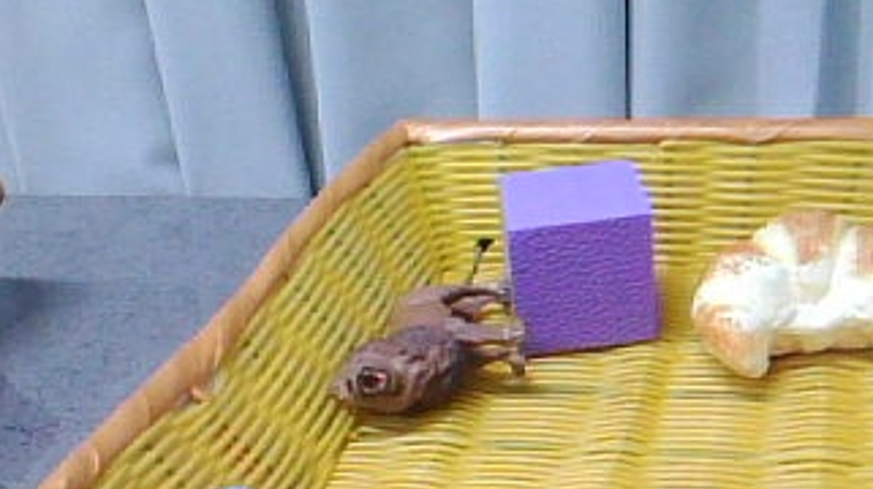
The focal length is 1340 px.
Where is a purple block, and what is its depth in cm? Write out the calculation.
Pixel: (577, 221)
Opposite edges: (572, 165), (593, 346)
Size in pixels = sqrt((593 - 572)^2 + (346 - 165)^2) = 182 px
Physical size: about 8.0 cm
Depth = focal length * physical size / size in pixels = 1340 * 8.0 / 182 = 58.9 cm
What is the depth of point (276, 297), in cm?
53.5
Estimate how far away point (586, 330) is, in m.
0.563
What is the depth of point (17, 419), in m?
0.585
